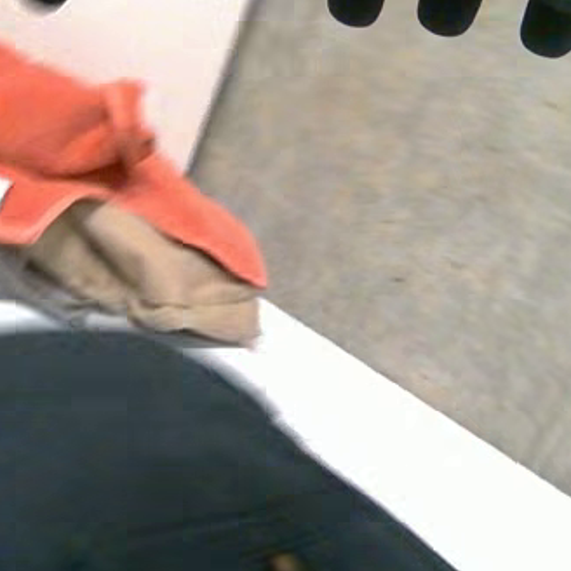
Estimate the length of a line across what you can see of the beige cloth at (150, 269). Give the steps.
Physical span ≈ 7.6 cm
Endpoints: (127, 316), (167, 236)
Apparent span = √((167 - 127)² + (316 - 236)²) = 89 px
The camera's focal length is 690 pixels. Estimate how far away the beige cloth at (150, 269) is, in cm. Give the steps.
Depth = focal length · physical span / apparent span = 690 · 7.6 / 89 = 58.9 cm
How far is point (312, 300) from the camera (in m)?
0.819
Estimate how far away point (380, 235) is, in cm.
76.5
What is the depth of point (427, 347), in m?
0.715
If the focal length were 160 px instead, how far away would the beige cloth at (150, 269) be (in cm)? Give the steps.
Depth = focal length · physical span / apparent span = 160 · 7.6 / 89 = 13.7 cm
